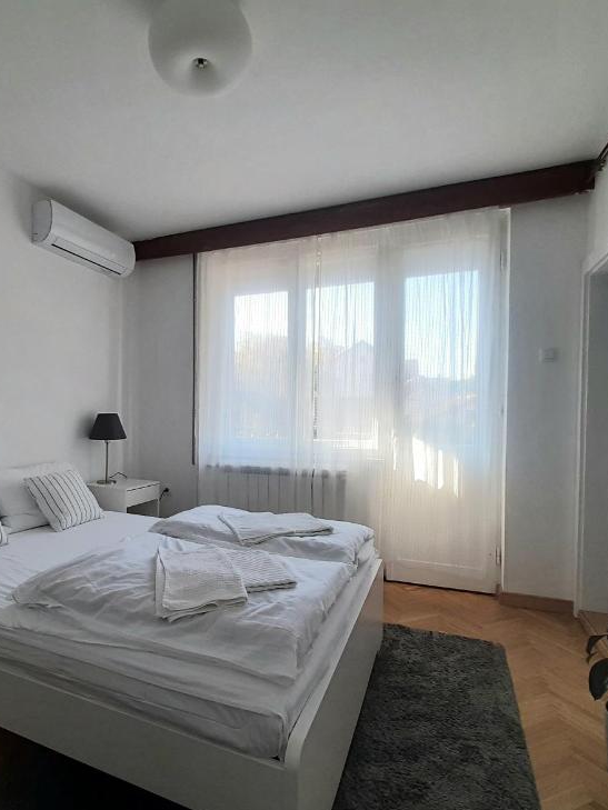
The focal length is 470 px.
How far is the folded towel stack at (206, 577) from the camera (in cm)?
160.1
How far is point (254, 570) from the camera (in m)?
1.82
